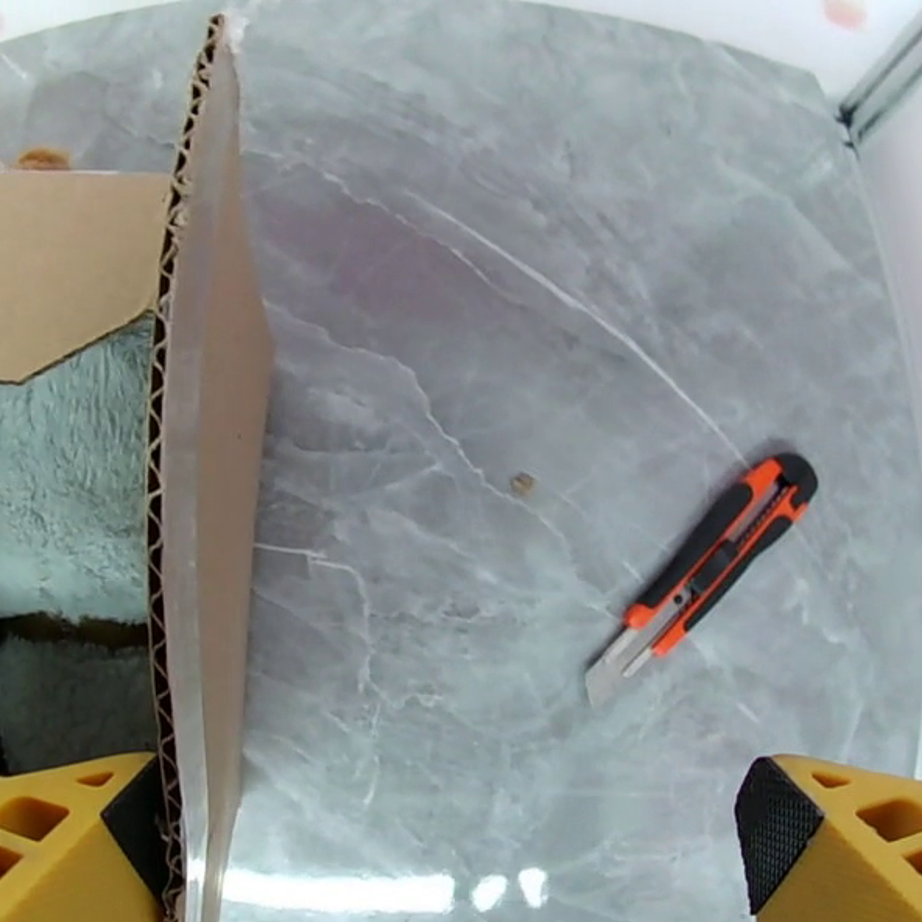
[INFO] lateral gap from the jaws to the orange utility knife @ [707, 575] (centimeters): 12.6 right
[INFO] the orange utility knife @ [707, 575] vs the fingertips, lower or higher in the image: higher
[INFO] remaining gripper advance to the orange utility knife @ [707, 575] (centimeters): 20.2
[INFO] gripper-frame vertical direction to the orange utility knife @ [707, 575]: down
